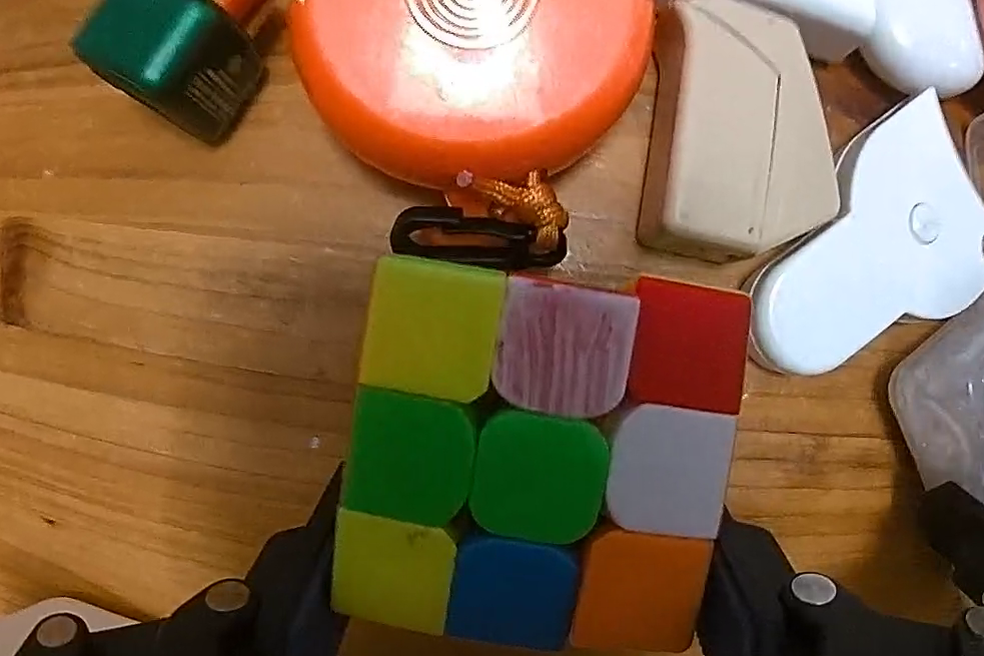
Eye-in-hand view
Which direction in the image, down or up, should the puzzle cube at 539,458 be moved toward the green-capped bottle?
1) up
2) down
1) up

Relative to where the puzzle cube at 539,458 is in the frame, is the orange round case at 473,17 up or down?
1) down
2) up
2) up

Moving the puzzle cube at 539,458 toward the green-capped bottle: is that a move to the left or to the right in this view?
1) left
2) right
1) left

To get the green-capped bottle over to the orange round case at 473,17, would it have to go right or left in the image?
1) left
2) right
2) right

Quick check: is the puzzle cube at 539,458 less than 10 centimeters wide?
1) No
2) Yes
2) Yes

